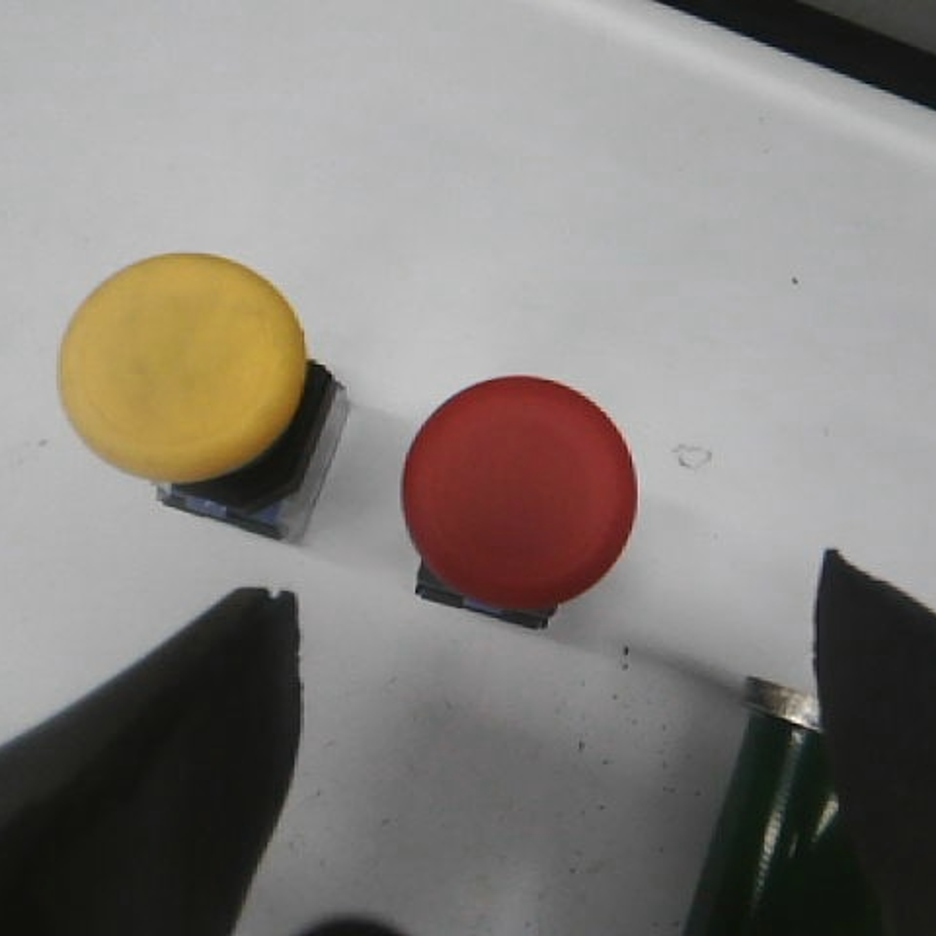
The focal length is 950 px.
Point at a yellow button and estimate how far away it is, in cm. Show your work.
Location: (184, 355)
Edge pixels: (59, 367), (305, 367)
Size in the image = 305 - 59 = 246 px
True size ≈ 3.8 cm
Distance = focal length * true size / size in the image = 950 * 3.8 / 246 = 14.7 cm
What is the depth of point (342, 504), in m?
0.23
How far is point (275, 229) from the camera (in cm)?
23.9
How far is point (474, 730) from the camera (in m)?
0.21
